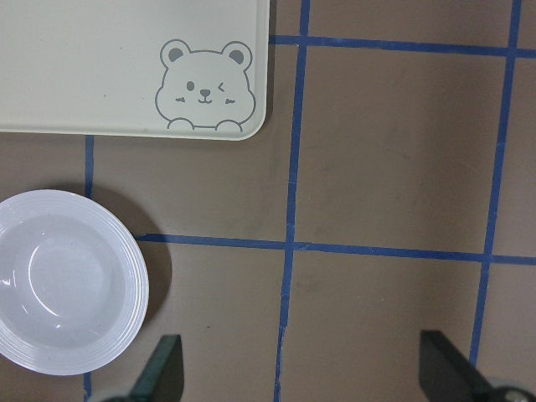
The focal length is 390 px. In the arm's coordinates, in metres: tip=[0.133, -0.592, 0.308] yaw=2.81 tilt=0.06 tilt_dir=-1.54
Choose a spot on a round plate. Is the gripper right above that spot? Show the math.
Round plate: pixel (75, 284)
Going straight down, the gripper lands at: (286, 235)
Gap right in the image ~ -0.258 m
Gap up in the image ~ -0.054 m
Image right, in the arm's axes = (cos(yaw), sin(yaw)) = (cos(2.81), sin(2.81)) = (-0.946, 0.326)
Image up, in the arm's axes = (-sin(yaw), cos(yaw)) = (-0.326, -0.946)
Move = gap right * image right + gap up * image up = -0.258 * (-0.946, 0.326) + (-0.054) * (-0.326, -0.946) = (0.262, -0.033) m
Target = tip + move = (0.133, -0.592) + (0.262, -0.033) = (0.395, -0.625) m
Distance to move = sqrt(0.262**2 + (-0.033)**2) = 0.264 m
Lined up (within 0.02 m)? 0.264 >= 0.02, so no
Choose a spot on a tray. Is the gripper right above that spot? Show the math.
Tray: pixel (118, 67)
Going straight down, the gripper lands at: (286, 235)
Gap right in the image ~ -0.189 m
Gap up in the image ~ 0.201 m
Image right, in the arm's axes = (cos(yaw), sin(yaw)) = (cos(2.81), sin(2.81)) = (-0.946, 0.326)
Image up, in the arm's axes = (-sin(yaw), cos(yaw)) = (-0.326, -0.946)
Move = gap right * image right + gap up * image up = -0.189 * (-0.946, 0.326) + 0.201 * (-0.326, -0.946) = (0.113, -0.252) m
Target = tip + move = (0.133, -0.592) + (0.113, -0.252) = (0.246, -0.844) m
Distance to move = sqrt(0.113**2 + (-0.252)**2) = 0.276 m
Lined up (within 0.02 m)? 0.276 >= 0.02, so no
